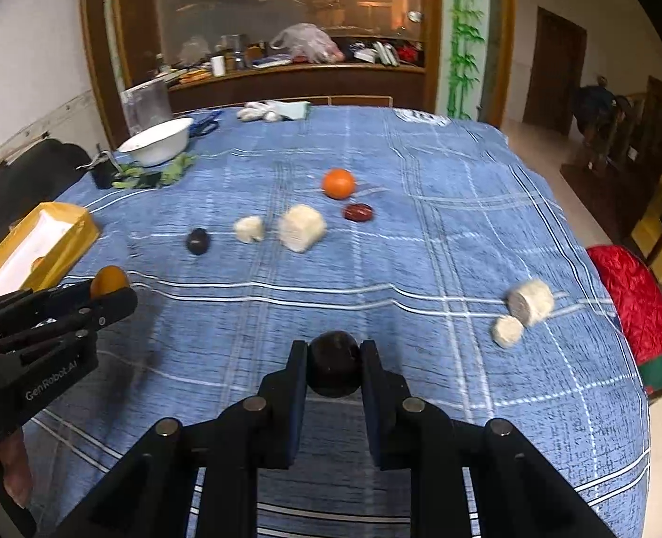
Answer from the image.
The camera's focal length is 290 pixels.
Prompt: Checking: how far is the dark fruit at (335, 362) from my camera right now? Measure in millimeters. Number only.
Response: 104

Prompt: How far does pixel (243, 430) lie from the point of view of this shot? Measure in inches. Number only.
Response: 2.4

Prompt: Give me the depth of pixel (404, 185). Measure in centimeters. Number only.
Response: 32.8

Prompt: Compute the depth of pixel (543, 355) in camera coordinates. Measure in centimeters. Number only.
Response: 16.1

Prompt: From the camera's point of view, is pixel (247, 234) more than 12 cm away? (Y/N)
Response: Y

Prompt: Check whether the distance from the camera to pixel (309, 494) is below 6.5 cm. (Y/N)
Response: N

